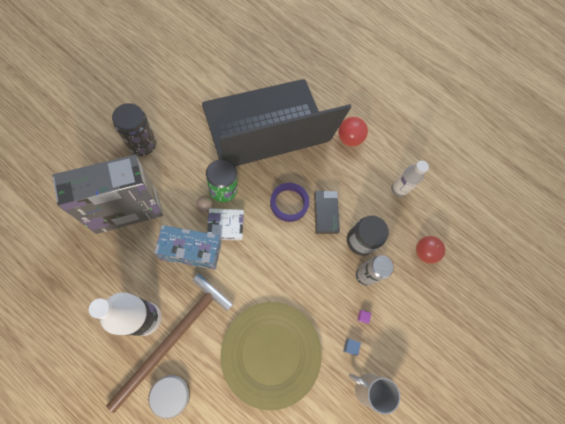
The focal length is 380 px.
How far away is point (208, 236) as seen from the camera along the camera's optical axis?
0.886 m

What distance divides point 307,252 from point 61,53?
899mm

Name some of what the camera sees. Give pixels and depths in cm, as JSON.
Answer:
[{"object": "cube", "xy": [351, 347], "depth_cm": 88.7}, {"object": "box", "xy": [226, 223], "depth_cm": 95.6}, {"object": "hammer", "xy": [171, 338], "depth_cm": 85.9}, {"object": "can", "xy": [222, 180], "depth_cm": 90.1}]

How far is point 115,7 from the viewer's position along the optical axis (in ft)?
3.820

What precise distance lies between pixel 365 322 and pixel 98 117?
886mm

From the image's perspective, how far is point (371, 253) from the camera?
3.265ft

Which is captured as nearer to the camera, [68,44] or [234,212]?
[234,212]

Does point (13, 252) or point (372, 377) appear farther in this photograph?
point (13, 252)

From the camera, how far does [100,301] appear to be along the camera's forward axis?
61.1 cm

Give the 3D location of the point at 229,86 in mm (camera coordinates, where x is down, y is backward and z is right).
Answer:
(-367, -1116, -153)

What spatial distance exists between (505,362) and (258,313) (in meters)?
0.620

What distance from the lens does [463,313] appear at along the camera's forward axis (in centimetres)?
96.9

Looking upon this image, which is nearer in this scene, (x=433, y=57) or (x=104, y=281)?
(x=104, y=281)

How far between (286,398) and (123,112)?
0.758m

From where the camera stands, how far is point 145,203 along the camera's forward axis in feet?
2.842

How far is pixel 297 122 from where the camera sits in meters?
0.878

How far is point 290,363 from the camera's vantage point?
888 millimetres

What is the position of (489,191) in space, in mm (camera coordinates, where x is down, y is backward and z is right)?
(-59, -1089, 589)
